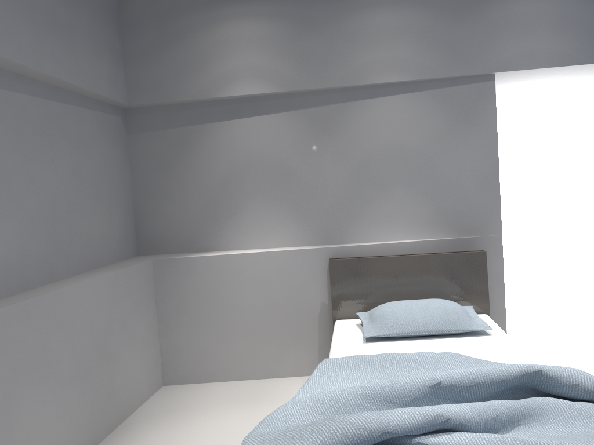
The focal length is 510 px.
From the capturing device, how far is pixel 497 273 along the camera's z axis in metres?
3.57

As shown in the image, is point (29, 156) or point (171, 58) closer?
point (29, 156)

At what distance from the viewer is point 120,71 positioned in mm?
3591

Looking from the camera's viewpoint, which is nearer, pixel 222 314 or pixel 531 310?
pixel 222 314

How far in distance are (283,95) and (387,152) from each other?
2.75ft

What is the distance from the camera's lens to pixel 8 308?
222cm

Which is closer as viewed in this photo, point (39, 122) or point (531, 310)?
point (39, 122)

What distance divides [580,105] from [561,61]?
120cm

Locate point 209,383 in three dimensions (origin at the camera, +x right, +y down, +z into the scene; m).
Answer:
(-0.61, 1.13, 3.61)

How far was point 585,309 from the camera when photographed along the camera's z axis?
455 cm

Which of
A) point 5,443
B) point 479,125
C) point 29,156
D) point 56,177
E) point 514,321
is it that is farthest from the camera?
point 514,321

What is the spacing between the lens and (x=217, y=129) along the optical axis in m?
3.73

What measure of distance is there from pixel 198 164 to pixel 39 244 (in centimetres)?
135

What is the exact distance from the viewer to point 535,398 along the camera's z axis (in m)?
1.81

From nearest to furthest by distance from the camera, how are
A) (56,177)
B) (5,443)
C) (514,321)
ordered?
(5,443) < (56,177) < (514,321)

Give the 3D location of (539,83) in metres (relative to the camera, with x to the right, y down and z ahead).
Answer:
(1.87, -1.08, 3.97)

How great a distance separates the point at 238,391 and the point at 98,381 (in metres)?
0.95

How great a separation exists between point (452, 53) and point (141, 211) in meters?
2.48

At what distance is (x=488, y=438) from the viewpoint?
5.11ft

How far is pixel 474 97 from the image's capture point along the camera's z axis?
351 cm

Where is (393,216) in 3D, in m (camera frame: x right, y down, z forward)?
(0.68, -0.04, 3.63)

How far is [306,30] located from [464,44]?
1.07 m

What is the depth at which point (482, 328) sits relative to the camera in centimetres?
287
